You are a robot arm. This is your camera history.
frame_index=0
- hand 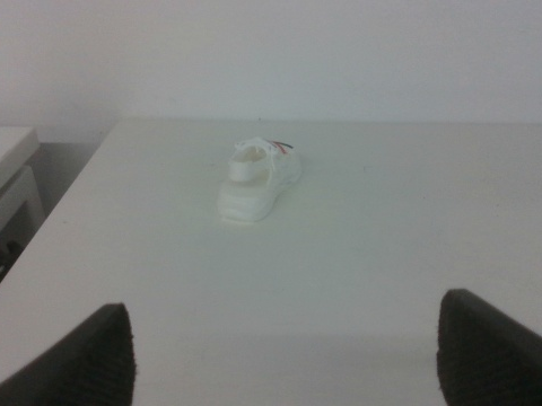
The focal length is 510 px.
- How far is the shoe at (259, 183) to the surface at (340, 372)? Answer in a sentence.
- Going straight from the shoe at (259, 183) to the surface at (340, 372) covers 21.3cm.
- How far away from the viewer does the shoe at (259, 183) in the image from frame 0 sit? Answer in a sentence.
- The shoe at (259, 183) in the image from frame 0 lies at roughly 47.2cm from the camera.
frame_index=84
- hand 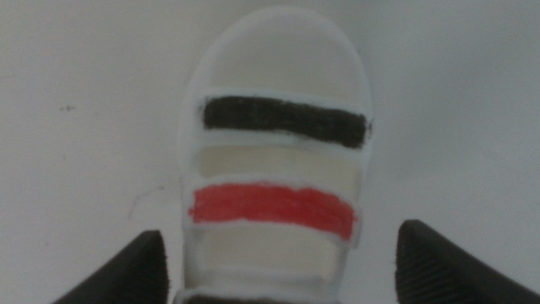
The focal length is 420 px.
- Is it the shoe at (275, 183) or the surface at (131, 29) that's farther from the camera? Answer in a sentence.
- When the shoe at (275, 183) and the surface at (131, 29) are compared by camera distance, the farther is the surface at (131, 29).
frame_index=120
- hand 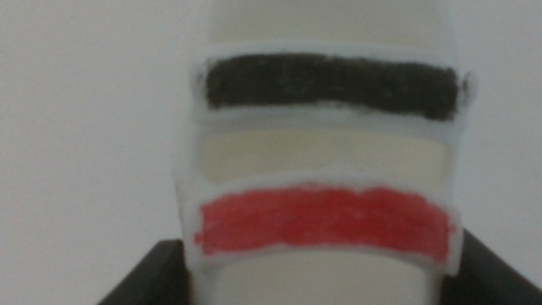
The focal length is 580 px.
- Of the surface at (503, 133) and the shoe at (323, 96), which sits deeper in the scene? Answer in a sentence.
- Between the surface at (503, 133) and the shoe at (323, 96), the one lying at greater depth is the surface at (503, 133).
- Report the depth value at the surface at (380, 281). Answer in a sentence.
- The camera's distance to the surface at (380, 281) comes out to 9.5cm.
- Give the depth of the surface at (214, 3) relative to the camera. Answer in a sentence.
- The scene depth at the surface at (214, 3) is 10.0cm.
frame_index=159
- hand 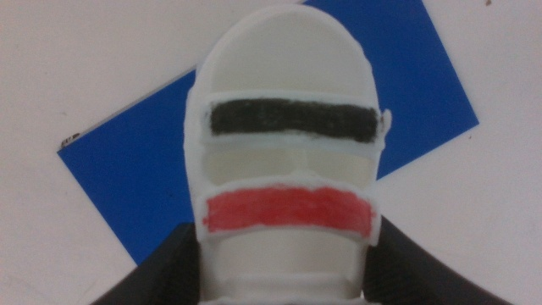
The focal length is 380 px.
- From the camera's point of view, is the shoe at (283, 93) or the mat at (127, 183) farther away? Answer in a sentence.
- In terms of distance to the camera, between the mat at (127, 183) and the shoe at (283, 93) the larger belongs to the mat.
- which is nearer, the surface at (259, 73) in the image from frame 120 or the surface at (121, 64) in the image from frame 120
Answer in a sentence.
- Of the surface at (259, 73) in the image from frame 120 and the surface at (121, 64) in the image from frame 120, the lower depth value goes to the surface at (259, 73) in the image from frame 120.
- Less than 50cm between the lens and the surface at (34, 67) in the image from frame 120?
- Yes
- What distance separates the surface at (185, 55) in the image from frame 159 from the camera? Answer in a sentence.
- The camera sees the surface at (185, 55) in the image from frame 159 at a depth of 19.5cm.
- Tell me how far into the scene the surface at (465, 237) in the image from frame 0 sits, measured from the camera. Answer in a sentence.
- By my estimate, the surface at (465, 237) in the image from frame 0 is 42.7cm from the camera.
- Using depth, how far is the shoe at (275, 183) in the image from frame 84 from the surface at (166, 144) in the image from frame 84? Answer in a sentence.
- As the crow flies, the shoe at (275, 183) in the image from frame 84 to the surface at (166, 144) in the image from frame 84 is 5.0cm.
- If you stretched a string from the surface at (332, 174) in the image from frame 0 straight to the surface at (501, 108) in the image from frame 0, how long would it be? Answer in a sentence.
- The real-world distance between the surface at (332, 174) in the image from frame 0 and the surface at (501, 108) in the image from frame 0 is approximately 25.2cm.
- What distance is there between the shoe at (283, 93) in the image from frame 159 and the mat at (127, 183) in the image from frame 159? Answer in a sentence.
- The distance from the shoe at (283, 93) in the image from frame 159 to the mat at (127, 183) in the image from frame 159 is 13.9cm.
